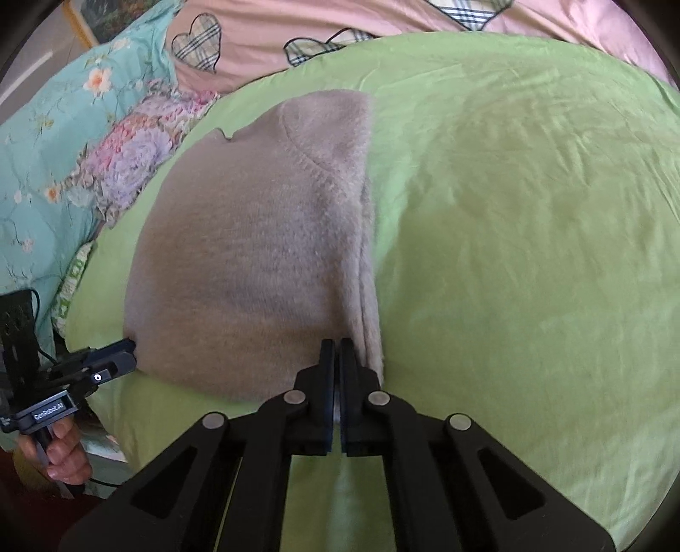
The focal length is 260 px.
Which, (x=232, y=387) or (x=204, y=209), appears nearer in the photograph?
(x=232, y=387)

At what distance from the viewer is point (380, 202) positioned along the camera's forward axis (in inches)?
6.93

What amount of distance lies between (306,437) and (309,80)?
0.493 metres

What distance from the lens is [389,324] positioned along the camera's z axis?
128mm

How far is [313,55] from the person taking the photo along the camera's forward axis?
39.8 cm

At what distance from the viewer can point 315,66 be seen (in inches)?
14.81

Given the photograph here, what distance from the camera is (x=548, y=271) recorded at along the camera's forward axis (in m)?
0.095

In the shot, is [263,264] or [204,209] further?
[204,209]

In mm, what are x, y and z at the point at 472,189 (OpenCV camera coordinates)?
(91, -61, 150)

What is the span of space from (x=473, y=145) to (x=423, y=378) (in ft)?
0.621

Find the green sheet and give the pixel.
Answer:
[531, 254]

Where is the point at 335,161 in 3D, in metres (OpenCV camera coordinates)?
(-0.001, -0.069, 0.140)

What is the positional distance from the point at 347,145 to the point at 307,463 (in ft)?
0.597

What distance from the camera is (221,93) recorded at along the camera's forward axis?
1.710 ft

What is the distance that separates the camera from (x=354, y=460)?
96 millimetres

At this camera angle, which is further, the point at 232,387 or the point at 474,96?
the point at 474,96

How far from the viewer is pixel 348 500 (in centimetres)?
8.3

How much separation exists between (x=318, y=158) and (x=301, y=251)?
63 millimetres

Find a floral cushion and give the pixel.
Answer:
[127,161]

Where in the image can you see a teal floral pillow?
(51, 140)
